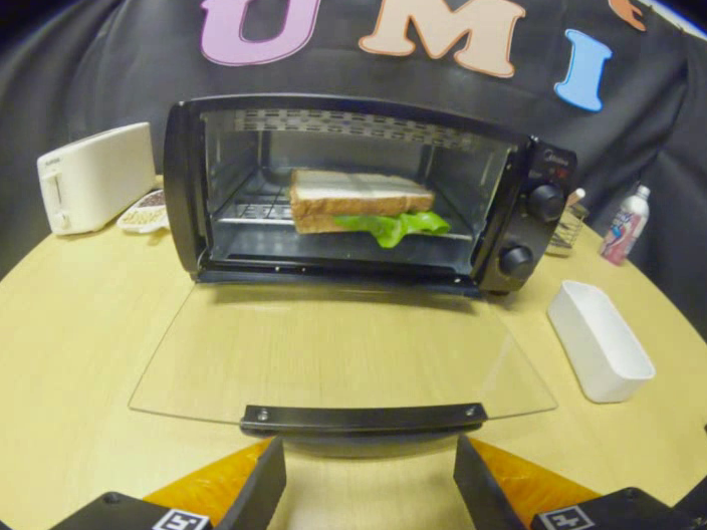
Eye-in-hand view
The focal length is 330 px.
Q: The spot at column 134, row 486 and the spot at column 245, row 353: which of them is farther from the lens? Answer in a sentence.
A: Between the spot at column 134, row 486 and the spot at column 245, row 353, the object deeper in the scene is the spot at column 245, row 353.
Q: How much depth separates the spot at column 385, row 525 from the spot at column 223, row 304? Answer in a sentence.
A: The spot at column 223, row 304 is more remote from the camera than the spot at column 385, row 525 by 6.1 in.
Q: Please report the distance between the lens and the spot at column 390, row 322. Answer in a sentence.
A: The image puts the spot at column 390, row 322 at a depth of 11.3 in.
Q: Report the depth value at the spot at column 328, row 350. Answer in a sentence.
A: The spot at column 328, row 350 sits 10.0 in from the camera.
Q: So how far is the spot at column 610, row 169 from the spot at column 223, row 304? Answer in a sentence.
A: A straight line from the spot at column 610, row 169 to the spot at column 223, row 304 would be 41.1 in long.
